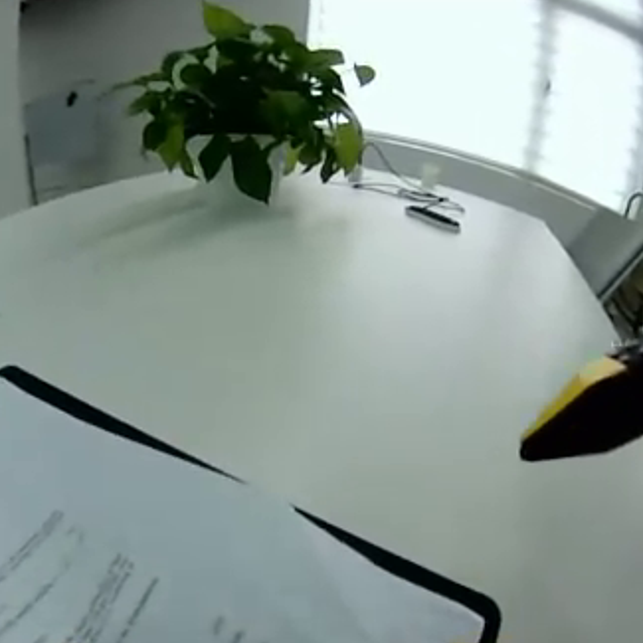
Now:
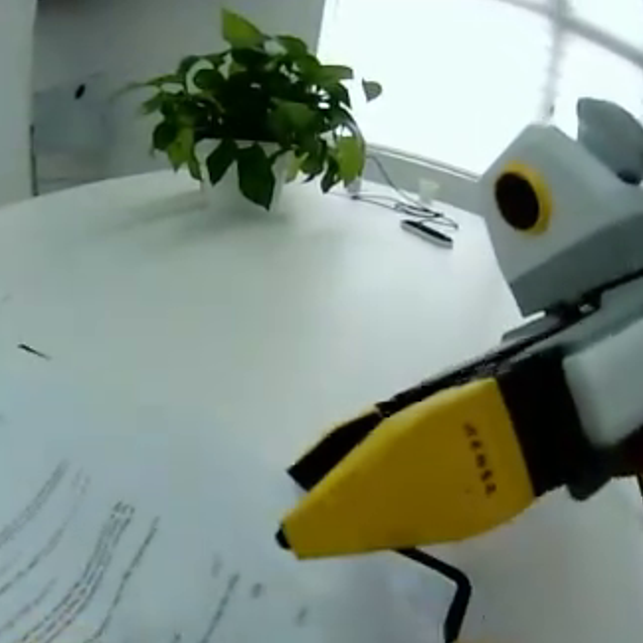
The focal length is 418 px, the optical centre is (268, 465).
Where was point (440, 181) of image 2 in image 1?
[440, 164]
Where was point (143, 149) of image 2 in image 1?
[134, 150]
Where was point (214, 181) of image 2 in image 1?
[209, 177]
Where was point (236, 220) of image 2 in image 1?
[234, 218]
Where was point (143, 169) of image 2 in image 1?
[139, 171]
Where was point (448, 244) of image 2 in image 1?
[455, 229]
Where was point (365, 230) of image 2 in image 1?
[368, 219]
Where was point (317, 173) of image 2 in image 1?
[315, 163]
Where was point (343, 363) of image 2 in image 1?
[352, 368]
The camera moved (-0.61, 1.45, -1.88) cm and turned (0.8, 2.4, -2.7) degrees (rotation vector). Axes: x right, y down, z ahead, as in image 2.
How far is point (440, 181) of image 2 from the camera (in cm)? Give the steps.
Same point in image 1: (440, 164)
Lens distortion: too large to triangulate
Estimated depth ~ 159.6 cm
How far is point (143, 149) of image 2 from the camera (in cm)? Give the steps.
Same point in image 1: (134, 150)
Lens distortion: too large to triangulate
Estimated depth ~ 204.7 cm
